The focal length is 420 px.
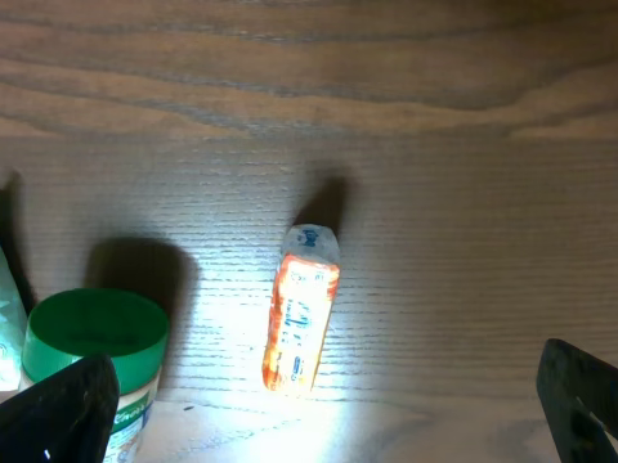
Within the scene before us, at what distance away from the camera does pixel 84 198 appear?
235 mm

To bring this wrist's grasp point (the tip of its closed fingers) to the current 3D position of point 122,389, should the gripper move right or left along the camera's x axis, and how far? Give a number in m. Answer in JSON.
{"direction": "left", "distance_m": 0.092}

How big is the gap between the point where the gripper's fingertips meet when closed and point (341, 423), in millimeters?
202

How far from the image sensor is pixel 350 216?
23.3cm

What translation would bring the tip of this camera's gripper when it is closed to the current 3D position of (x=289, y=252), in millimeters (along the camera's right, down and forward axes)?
(-11, -25, 97)

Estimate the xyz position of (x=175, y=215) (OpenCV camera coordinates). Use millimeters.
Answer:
(-75, -9, 236)

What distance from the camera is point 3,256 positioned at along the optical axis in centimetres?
23.6

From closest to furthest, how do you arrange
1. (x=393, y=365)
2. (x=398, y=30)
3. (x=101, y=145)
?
(x=398, y=30)
(x=101, y=145)
(x=393, y=365)

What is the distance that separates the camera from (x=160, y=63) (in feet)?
0.70

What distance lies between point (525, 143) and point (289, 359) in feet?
0.55

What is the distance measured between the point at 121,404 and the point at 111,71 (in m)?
0.17

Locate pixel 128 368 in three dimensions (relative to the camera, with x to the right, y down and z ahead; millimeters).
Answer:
(-86, 66, 201)

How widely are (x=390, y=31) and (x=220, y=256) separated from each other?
151 mm

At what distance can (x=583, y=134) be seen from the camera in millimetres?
217

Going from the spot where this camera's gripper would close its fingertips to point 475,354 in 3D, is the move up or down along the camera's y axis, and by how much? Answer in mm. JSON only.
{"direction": "down", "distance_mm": 42}

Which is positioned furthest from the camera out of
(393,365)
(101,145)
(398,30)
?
(393,365)

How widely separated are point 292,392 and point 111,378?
4.92 inches

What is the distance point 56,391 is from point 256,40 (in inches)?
7.20

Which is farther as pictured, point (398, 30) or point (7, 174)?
point (7, 174)

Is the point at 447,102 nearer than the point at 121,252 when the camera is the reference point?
Yes

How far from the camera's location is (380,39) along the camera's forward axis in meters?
0.21

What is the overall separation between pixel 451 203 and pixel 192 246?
14.8 cm

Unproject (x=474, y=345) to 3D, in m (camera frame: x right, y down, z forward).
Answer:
(0.102, 0.070, 0.254)

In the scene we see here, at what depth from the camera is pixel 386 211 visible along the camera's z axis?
0.23 metres

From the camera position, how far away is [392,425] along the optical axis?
0.895 feet

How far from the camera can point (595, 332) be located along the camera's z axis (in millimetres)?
250
